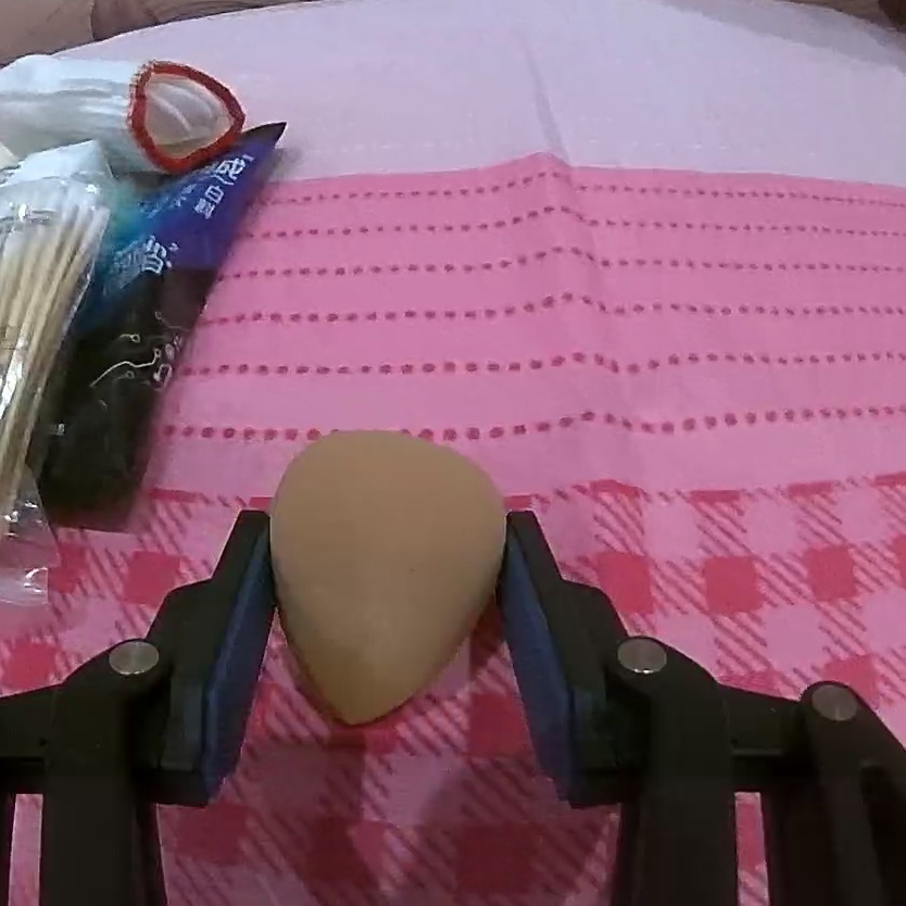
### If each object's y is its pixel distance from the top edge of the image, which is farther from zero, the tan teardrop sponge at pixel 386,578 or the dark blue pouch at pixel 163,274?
The tan teardrop sponge.

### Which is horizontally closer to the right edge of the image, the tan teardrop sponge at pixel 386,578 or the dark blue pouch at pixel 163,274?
The tan teardrop sponge.

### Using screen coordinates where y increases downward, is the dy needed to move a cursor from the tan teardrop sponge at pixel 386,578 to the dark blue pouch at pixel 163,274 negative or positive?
Negative.

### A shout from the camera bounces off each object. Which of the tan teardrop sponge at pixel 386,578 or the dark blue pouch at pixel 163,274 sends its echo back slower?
The dark blue pouch.

